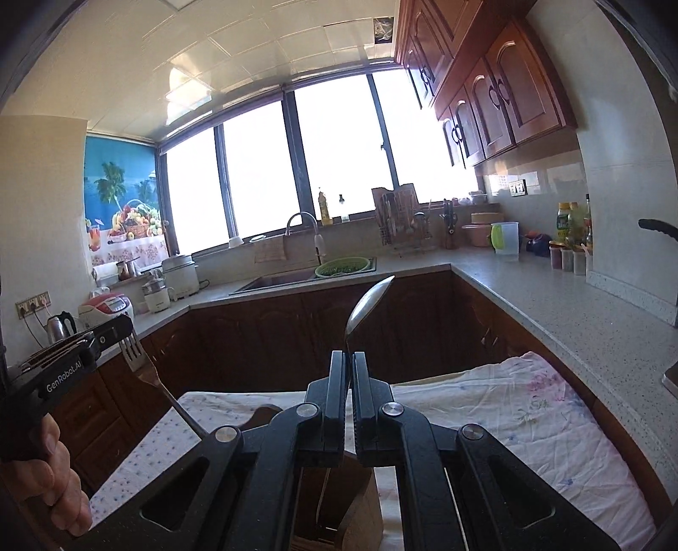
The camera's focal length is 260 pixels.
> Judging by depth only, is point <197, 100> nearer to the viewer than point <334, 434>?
No.
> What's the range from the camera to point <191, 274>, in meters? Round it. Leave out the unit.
1.7
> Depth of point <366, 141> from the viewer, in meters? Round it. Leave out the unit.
1.7
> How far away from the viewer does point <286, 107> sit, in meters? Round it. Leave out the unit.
1.6
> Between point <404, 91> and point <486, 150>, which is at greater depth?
point <404, 91>
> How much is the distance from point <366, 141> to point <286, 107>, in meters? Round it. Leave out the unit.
0.7
